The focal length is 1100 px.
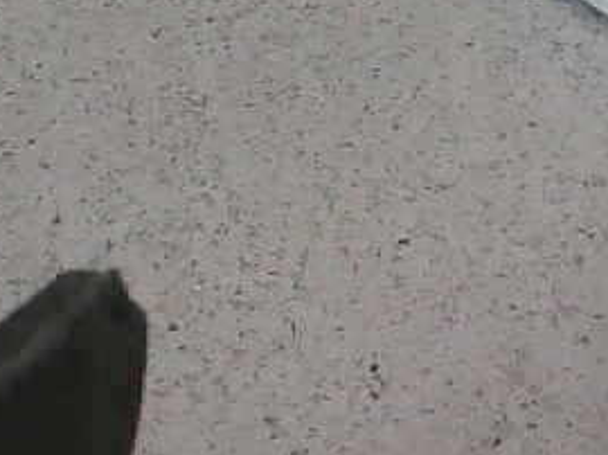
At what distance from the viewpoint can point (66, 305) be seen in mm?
106

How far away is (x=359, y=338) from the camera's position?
0.326m

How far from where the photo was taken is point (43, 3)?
40.3 cm

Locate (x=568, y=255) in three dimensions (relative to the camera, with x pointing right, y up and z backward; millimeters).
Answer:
(80, -9, -333)

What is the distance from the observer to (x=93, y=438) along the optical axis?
0.109 metres

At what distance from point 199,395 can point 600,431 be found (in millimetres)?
112

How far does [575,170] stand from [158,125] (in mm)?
138

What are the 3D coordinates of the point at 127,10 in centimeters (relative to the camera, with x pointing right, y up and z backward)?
(-6.4, 7.8, -39.8)

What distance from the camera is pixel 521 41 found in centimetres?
37.6

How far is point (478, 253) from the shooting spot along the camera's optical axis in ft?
1.104

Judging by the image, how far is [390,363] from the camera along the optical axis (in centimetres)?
32.2

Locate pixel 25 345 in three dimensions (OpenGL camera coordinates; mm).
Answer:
(-24, -10, -99)

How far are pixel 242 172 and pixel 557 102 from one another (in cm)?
10.7

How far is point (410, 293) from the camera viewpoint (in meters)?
0.332

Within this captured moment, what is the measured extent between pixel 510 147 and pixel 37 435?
27.5cm

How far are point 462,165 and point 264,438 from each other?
0.105 metres

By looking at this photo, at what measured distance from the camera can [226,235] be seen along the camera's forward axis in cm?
34.8

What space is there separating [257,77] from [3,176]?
0.088 m
